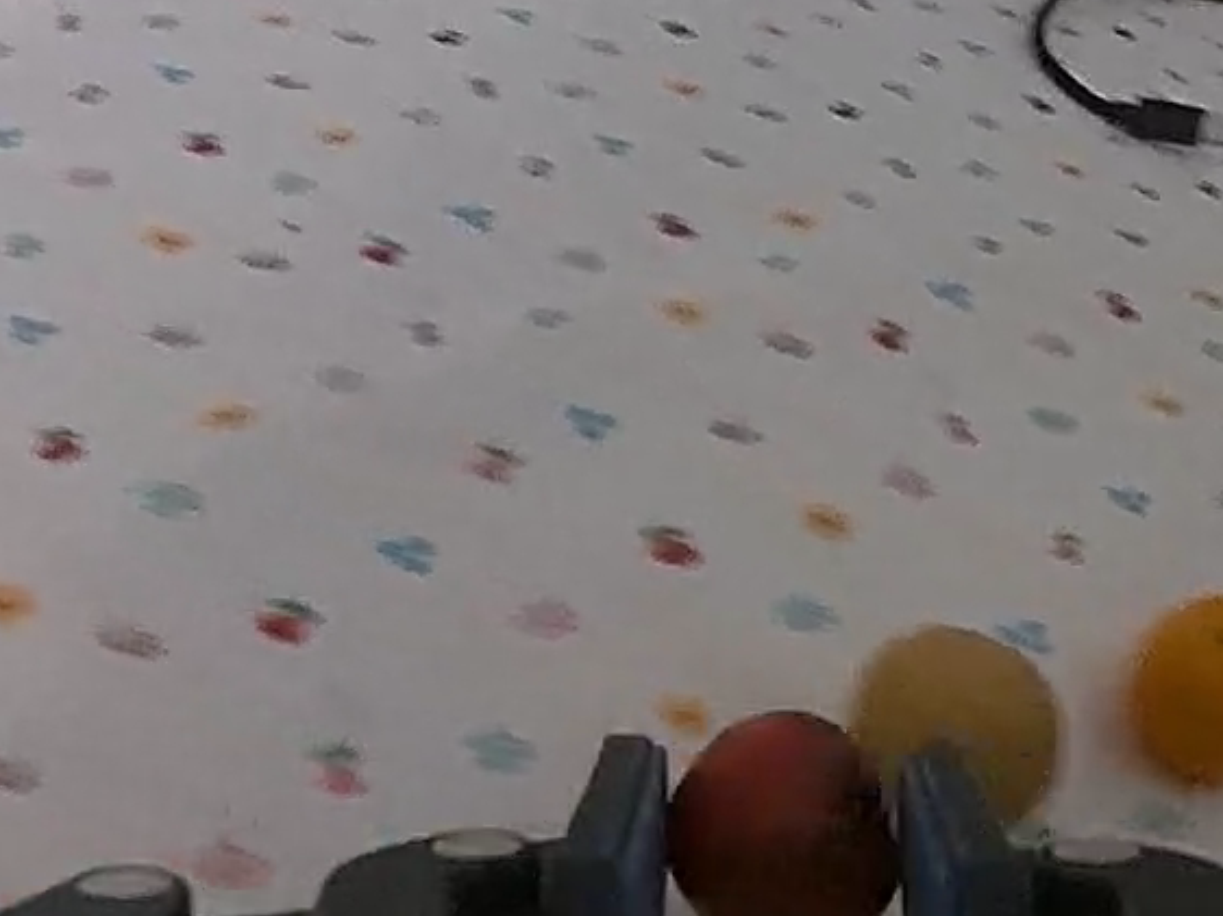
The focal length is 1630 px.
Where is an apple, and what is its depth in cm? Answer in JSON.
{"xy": [786, 836], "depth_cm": 13.4}
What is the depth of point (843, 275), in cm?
29.7
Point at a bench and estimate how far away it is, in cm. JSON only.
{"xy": [379, 292], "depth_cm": 25.6}
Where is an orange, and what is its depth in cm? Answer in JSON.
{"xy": [1217, 688], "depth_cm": 20.7}
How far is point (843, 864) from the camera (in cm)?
13.4
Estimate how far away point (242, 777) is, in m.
0.177
